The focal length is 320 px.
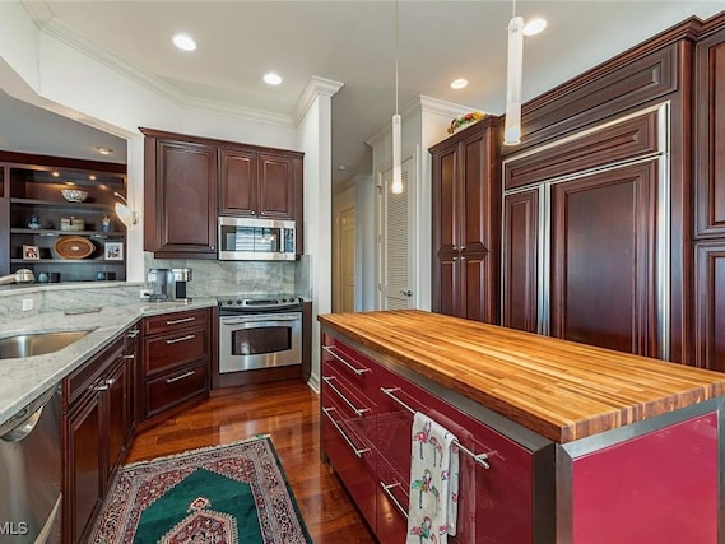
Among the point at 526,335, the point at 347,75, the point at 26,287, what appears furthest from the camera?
the point at 347,75

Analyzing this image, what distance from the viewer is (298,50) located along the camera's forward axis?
8.65ft

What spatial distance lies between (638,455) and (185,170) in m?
3.56

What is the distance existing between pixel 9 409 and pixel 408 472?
1.19m

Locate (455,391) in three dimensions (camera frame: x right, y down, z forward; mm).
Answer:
(256, 334, 918)

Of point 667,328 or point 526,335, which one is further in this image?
point 667,328

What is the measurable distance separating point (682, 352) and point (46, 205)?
6877 mm

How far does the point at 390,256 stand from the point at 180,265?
243 cm

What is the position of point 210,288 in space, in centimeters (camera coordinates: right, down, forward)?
(-171, 19, 356)

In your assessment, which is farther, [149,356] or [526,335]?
[149,356]

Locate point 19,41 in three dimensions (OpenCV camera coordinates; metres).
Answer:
(-2.28, -1.53, 2.04)

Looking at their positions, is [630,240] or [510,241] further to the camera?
[510,241]

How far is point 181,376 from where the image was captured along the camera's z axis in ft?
8.77

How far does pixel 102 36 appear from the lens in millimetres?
2419

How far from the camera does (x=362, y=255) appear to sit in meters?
5.98

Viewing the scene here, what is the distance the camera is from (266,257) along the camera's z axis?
339 centimetres

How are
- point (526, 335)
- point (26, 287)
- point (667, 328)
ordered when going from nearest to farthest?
point (526, 335) < point (667, 328) < point (26, 287)

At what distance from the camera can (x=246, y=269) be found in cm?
373

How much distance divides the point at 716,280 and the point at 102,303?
407 cm

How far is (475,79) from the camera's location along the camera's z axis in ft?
10.3

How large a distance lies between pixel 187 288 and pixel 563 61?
4.16 meters

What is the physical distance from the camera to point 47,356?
124 cm

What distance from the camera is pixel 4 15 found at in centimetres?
188
